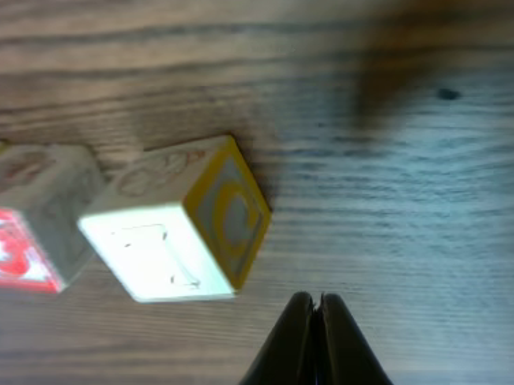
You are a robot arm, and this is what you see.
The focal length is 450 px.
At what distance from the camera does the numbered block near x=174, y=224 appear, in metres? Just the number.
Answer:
0.096
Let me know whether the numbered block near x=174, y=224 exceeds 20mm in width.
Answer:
Yep
